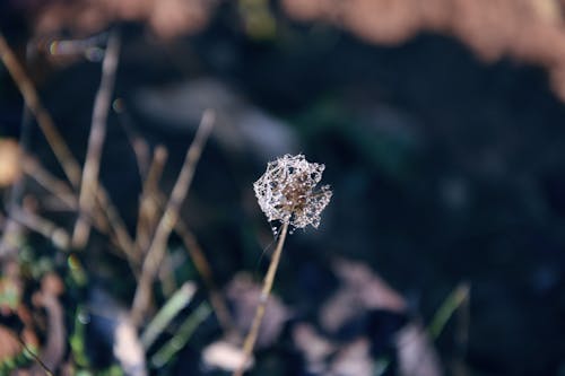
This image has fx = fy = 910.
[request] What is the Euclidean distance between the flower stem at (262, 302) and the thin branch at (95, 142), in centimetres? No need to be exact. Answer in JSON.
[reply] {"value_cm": 10}
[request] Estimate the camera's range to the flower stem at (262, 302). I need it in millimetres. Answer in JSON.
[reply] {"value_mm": 167}
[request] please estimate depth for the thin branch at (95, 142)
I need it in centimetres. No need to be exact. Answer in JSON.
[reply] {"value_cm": 24}
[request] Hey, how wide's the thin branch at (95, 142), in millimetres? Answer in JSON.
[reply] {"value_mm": 4}
